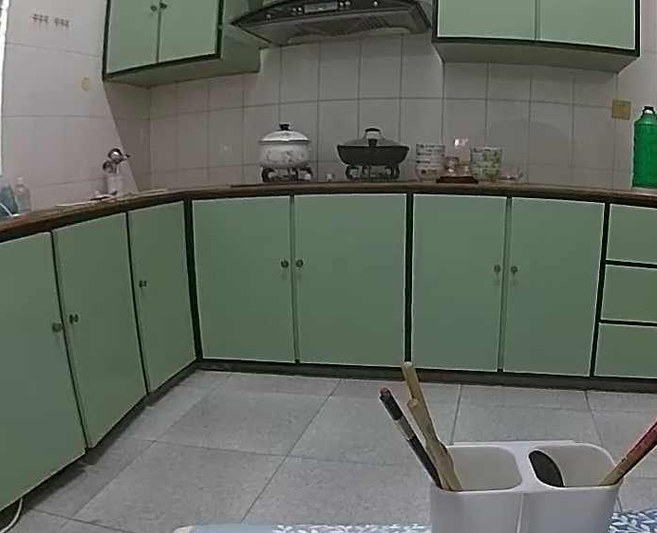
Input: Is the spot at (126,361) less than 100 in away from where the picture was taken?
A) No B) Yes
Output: B)
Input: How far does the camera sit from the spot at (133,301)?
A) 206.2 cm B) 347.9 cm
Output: A)
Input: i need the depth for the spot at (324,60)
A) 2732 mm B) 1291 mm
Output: A)
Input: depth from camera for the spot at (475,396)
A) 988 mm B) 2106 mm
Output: B)
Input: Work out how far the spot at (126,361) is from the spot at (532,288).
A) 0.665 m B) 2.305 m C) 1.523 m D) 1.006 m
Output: C)
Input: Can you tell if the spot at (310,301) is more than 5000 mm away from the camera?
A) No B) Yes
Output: A)
